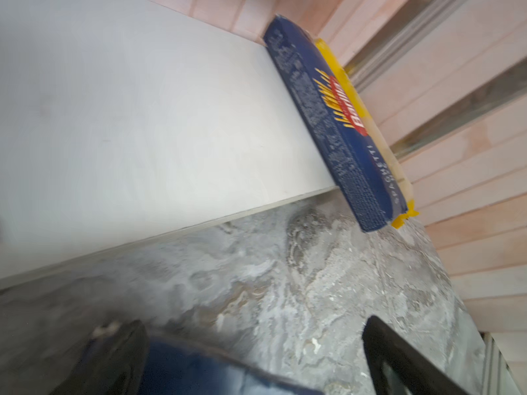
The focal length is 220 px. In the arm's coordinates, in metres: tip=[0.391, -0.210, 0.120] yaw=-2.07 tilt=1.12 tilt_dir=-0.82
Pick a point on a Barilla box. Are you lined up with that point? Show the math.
Barilla box: pixel (365, 180)
Spot straight below the gripper: (181, 336)
Offset right in the picture ≈ 0.138 m
Offset up in the picture ≈ 0.132 m
Picture right, in the arm's axes = (cos(yaw), sin(yaw)) = (cos(-2.07), sin(-2.07)) = (-0.479, -0.878)
Picture up, in the arm's axes = (-sin(yaw), cos(yaw)) = (0.878, -0.479)
Move = offset right × picture right + offset up × picture up = 0.138 × (-0.479, -0.878) + 0.132 × (0.878, -0.479) = (0.050, -0.184) m
Goal = tip + move = (0.391, -0.210) + (0.050, -0.184) = (0.441, -0.394) m
Distance to move = √(0.050² + (-0.184)²) = 0.191 m
Lined up (within 0.02 m)? 0.191 ≥ 0.02, so no
